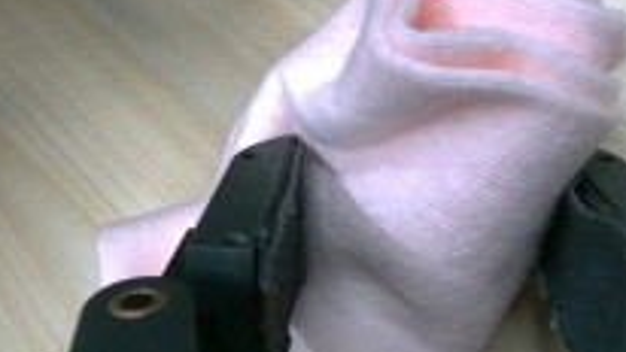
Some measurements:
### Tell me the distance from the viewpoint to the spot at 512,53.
Its depth is about 7.5 centimetres.

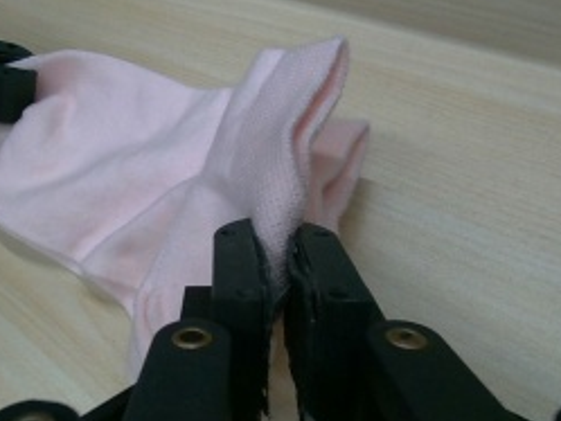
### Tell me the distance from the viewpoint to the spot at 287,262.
Its depth is about 9.5 centimetres.

